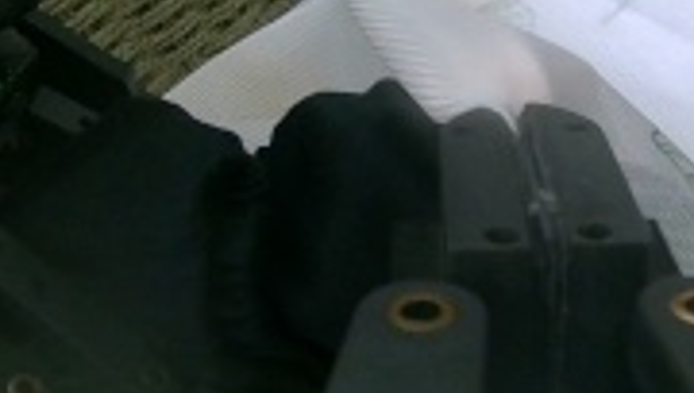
> What's the as-the-crow-flies distance from pixel <36, 383> to the black fabric at <341, 202>? Tell me briefly.
Straight-line distance, pixel <36, 383> to the black fabric at <341, 202>: 0.052 m.
> The black fabric at <341, 202> is how far from the camera? Use a full sentence.
The black fabric at <341, 202> lies at roughly 0.139 m from the camera.
> Nearer to camera: pixel <522, 167>, or pixel <36, 383>? Use a full sentence.
When pixel <522, 167> and pixel <36, 383> are compared by distance to the camera, the closer is pixel <522, 167>.
> From this vantage point, how far off is pixel <622, 206>? Use a full sentence.
The estimated depth of pixel <622, 206> from the camera is 0.086 m.
> Am I right that pixel <86, 225> is closer to the camera than pixel <564, 367>, or not?
no
> What's the depth of pixel <140, 302> in this frame? Tell me briefly.
The z-distance from the camera to pixel <140, 302> is 0.144 m.
> I want to know how far pixel <36, 360> is from the camera. Tell me briefly.
The camera sees pixel <36, 360> at a depth of 0.130 m.
